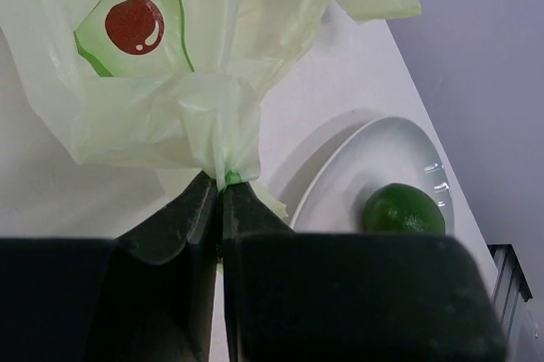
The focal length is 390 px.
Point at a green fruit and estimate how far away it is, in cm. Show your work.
Position in the image: (404, 208)
Endpoints: (365, 207), (439, 209)
Apparent span = sqrt((439 - 365)^2 + (209 - 207)^2) = 74 px
True span ≈ 6.3 cm
Distance from the camera = focal length * true span / apparent span = 390 * 6.3 / 74 = 33.2 cm
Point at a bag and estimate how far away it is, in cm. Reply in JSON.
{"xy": [174, 14], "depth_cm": 16.6}
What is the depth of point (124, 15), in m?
0.17
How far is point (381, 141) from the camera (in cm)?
40.8
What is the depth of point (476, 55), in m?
0.50
